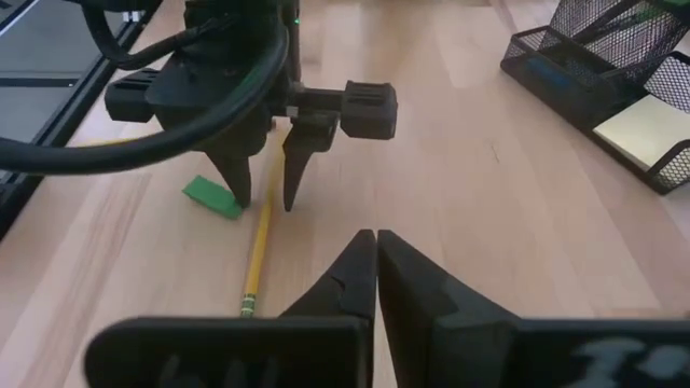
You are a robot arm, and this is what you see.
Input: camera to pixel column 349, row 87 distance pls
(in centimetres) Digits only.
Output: 22.4
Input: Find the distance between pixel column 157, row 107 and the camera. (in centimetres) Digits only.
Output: 16.4
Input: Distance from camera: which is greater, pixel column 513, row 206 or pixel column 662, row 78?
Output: pixel column 662, row 78
